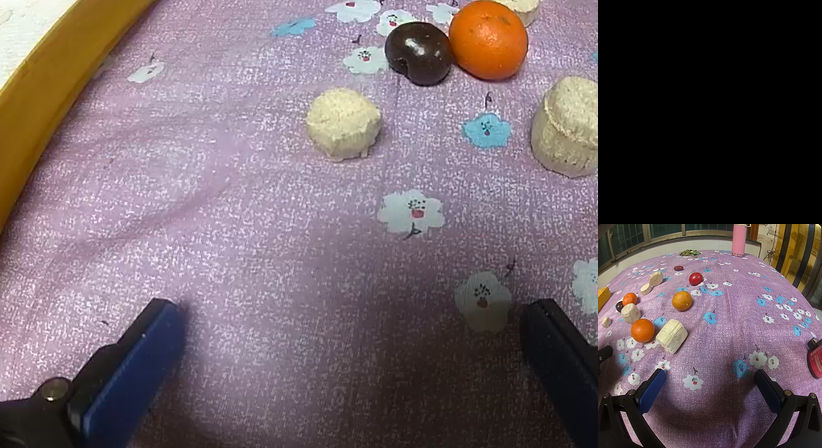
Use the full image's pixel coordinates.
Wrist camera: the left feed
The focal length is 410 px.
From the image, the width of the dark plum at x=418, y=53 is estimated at 2.8 centimetres.
